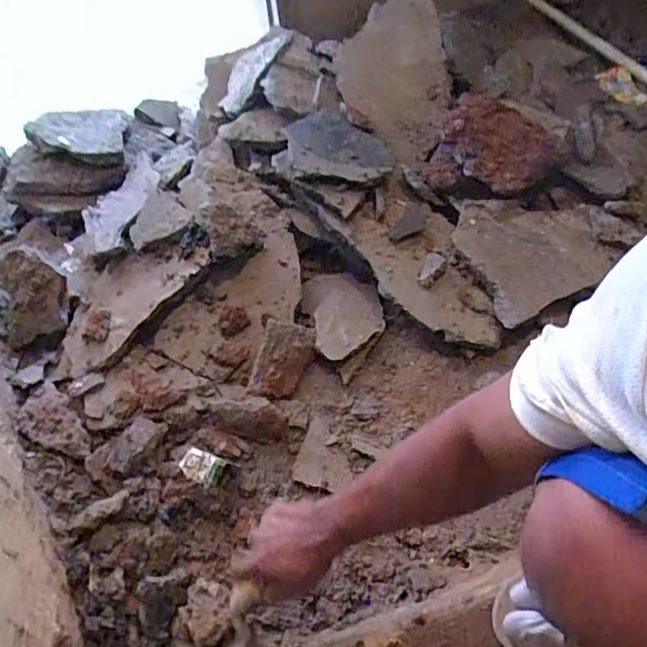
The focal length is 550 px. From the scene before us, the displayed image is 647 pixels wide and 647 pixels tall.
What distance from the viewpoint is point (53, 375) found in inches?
35.59

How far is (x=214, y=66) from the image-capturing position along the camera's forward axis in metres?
1.080

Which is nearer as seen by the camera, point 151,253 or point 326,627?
point 326,627

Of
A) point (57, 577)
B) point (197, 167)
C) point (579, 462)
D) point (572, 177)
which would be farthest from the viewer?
point (197, 167)

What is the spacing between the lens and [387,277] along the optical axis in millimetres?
908

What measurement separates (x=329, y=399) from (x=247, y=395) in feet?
0.432

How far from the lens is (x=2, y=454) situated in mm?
716

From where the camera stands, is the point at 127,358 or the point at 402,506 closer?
the point at 402,506

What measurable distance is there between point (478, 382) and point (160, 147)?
0.836m

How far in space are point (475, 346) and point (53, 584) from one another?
67.5 cm

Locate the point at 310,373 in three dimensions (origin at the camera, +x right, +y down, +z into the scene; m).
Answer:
(-0.020, 0.080, 0.882)

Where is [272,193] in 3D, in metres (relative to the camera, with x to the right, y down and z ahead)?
(-0.089, -0.230, 0.975)

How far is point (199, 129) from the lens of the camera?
3.787 feet

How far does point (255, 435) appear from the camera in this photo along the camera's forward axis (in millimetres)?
845

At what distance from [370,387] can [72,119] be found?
2.571ft

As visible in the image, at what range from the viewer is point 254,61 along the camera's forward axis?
111.1cm

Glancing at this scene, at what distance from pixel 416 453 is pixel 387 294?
480 mm

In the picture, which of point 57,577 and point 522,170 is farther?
point 522,170

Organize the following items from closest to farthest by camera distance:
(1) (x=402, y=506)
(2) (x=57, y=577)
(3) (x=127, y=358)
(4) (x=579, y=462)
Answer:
(4) (x=579, y=462) < (1) (x=402, y=506) < (2) (x=57, y=577) < (3) (x=127, y=358)

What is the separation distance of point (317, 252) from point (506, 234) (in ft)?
1.088

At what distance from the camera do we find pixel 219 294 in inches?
36.16

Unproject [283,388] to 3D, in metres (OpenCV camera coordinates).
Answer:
(-0.062, 0.103, 0.867)

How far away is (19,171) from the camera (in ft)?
3.378
